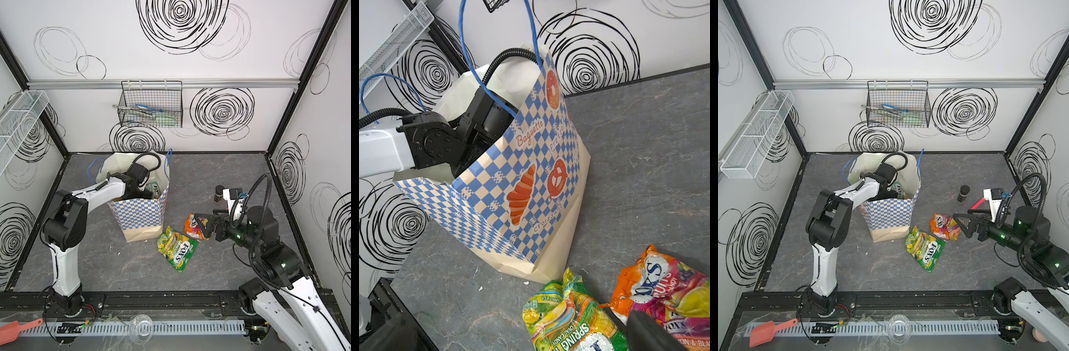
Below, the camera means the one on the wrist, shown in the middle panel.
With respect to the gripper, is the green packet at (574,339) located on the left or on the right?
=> right
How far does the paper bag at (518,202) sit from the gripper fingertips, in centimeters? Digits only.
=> 18.3
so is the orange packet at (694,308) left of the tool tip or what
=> No
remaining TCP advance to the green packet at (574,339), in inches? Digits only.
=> 5.1
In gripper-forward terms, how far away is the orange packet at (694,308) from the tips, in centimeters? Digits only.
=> 10.1
